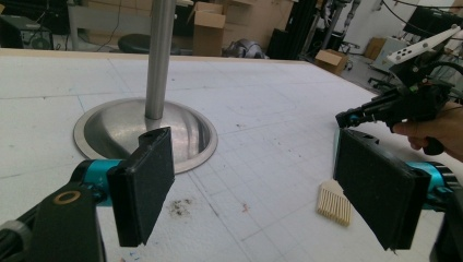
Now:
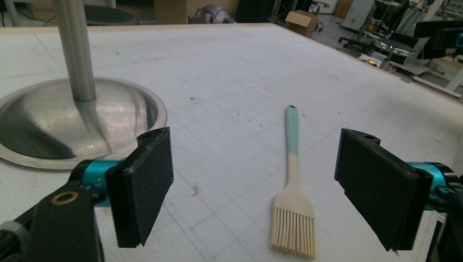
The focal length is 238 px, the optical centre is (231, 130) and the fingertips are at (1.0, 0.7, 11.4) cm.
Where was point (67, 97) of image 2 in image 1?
[140, 114]
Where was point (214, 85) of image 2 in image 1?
[257, 115]
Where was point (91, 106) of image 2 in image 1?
[156, 124]
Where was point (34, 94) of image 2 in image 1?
[114, 108]
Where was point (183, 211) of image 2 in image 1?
[235, 223]
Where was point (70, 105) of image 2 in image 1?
[142, 121]
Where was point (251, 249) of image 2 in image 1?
out of view
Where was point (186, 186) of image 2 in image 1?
[236, 202]
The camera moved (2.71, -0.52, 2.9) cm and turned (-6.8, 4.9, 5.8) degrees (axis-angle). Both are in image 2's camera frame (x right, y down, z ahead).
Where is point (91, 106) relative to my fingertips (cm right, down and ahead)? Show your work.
Same point in image 1: (156, 124)
Lens distortion: small
Without the rotation = (156, 124) rotated by (6.8, -4.9, -5.8) degrees = (131, 104)
Shift in x = 131 − 91 = 40 px
Pixels from centre = 131 − 231 = -100 px
Depth = (focal length × move right − pixels from centre × move ahead) / shift = (238 × 2.71 − (-100) × 2.9) / 40 = (644.98 − (-290)) / 40 = 934.98 / 40 = 23.4 cm
Right of the camera = (x − centre x) × depth / focal length = (91 − 231) × 23.4 / 238 = -13.8 cm
Down from the camera = (y − centre y) × depth / focal length = (106 − 130) × 23.4 / 238 = -2.4 cm
Offset = (right, down, depth) − fingertips = (-13.8, -2.4, 23.4) − (1.0, 0.7, 11.4) = (-14.8, -3.1, 12.0) cm
If I closed now, would that point be between the fingertips? no
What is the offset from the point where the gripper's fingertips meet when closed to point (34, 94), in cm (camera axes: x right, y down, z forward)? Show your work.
Same point in image 1: (114, 108)
Lens distortion: small
Without the rotation = (114, 108) rotated by (6.8, -4.9, -5.8) degrees = (82, 91)
Shift in x = 82 − 34 = 48 px
Pixels from centre = 82 − 231 = -149 px
Depth = (focal length × move right − pixels from centre × move ahead) / shift = (238 × 2.71 − (-149) × 2.9) / 48 = (644.98 − (-432.1)) / 48 = 1077.08 / 48 = 22.4 cm
Right of the camera ≈ -18.8 cm
Down from the camera ≈ -3.5 cm
Offset = (right, down, depth) − fingertips = (-18.8, -3.5, 22.4) − (1.0, 0.7, 11.4) = (-19.8, -4.2, 11.0) cm
If I closed now, would that point be between the fingertips? no
